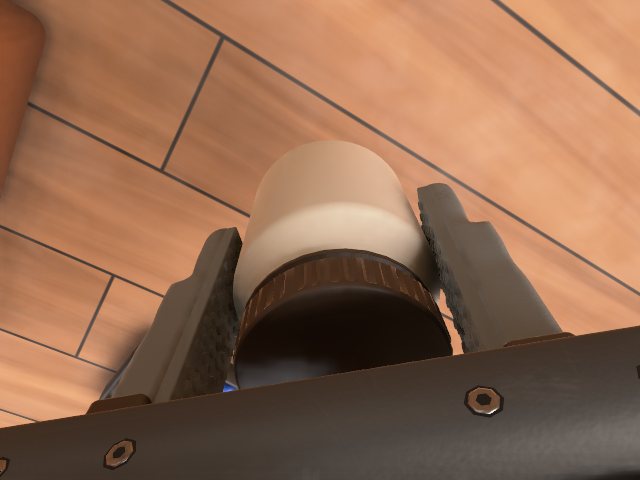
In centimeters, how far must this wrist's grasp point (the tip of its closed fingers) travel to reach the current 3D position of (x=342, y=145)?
3.2

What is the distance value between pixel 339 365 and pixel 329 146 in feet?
0.270

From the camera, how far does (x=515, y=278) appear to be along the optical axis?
9.4cm

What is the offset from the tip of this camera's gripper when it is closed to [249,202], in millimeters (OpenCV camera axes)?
(-50, -22, 138)

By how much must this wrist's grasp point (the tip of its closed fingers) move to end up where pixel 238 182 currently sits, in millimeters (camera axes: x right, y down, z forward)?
(-55, -34, 131)

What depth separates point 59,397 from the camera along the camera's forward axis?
373 mm

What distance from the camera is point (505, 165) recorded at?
0.282 meters

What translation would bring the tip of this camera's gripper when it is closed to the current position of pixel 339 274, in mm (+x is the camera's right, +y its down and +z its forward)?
(0, 10, -58)

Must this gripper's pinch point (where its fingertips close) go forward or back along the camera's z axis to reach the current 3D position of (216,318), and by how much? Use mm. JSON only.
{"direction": "back", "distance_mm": 35}

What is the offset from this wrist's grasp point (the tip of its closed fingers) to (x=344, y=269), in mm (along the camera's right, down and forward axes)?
(2, 9, -58)

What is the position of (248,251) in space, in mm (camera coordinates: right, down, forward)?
(-19, 3, 119)

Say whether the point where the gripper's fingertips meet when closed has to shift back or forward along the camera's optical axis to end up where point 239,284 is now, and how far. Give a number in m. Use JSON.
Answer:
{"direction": "back", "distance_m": 0.031}

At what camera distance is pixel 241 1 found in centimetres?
23.5

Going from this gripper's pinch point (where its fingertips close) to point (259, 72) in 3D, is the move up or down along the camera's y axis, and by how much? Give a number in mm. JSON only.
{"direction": "up", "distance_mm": 92}

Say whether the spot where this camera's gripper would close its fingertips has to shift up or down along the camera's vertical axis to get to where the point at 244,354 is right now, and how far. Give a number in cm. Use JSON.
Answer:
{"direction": "down", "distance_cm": 2.8}

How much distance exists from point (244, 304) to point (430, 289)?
50 millimetres

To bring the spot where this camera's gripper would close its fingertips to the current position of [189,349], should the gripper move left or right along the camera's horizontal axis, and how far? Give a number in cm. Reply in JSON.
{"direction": "left", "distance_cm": 3.3}

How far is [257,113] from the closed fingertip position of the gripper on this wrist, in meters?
0.138

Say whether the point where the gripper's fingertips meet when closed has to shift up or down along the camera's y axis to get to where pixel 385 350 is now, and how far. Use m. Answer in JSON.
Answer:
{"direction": "down", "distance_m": 0.027}
